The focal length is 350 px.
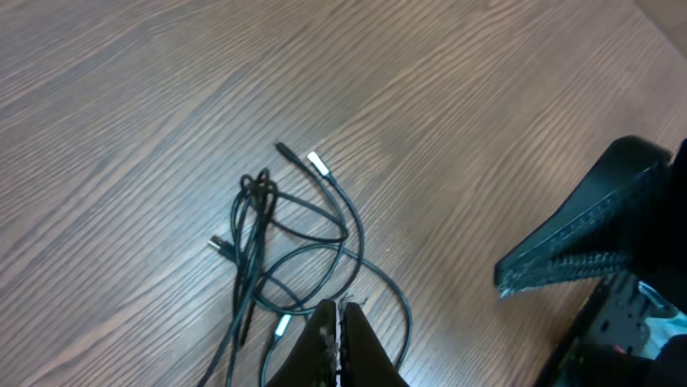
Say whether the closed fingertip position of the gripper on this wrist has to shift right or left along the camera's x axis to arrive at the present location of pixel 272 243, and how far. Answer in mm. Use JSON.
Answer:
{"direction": "left", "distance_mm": 73}

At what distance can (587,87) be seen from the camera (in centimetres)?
51.6

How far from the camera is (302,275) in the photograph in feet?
1.169

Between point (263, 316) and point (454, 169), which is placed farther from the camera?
point (454, 169)

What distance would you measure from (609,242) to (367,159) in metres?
0.275

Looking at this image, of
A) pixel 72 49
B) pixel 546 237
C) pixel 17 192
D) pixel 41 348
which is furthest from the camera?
pixel 72 49

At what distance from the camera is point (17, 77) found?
13.11 inches

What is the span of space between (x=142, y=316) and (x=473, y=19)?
1.777 feet

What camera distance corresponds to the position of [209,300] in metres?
0.331

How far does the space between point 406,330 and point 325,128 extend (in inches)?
9.37

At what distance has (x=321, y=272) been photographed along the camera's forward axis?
36.2cm

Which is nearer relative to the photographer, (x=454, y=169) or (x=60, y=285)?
(x=60, y=285)

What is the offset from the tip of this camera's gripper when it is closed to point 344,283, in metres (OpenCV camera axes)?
(0.000, 0.059, 0.270)

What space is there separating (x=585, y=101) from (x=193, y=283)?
572 mm

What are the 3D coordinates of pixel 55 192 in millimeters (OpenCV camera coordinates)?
(-267, -1, 319)

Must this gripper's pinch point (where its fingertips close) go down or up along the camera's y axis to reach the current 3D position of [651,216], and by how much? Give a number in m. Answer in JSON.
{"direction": "up", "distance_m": 0.024}

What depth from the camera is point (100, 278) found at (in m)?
0.312

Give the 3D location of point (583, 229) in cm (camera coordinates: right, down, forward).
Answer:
(9.5, 1.4, 13.8)

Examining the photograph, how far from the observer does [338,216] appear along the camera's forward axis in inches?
14.95

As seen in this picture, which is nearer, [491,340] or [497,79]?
[491,340]

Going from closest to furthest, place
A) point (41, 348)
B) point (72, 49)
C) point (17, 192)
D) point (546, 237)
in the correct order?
point (546, 237) → point (41, 348) → point (17, 192) → point (72, 49)

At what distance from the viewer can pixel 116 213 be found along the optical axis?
0.328 metres

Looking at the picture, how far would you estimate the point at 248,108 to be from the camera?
15.04 inches

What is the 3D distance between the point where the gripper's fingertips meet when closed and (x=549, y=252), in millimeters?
94

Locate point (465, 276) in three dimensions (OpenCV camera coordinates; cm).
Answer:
(13.9, 9.5, 40.0)

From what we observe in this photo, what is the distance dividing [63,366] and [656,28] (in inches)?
36.24

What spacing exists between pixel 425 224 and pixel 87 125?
365mm
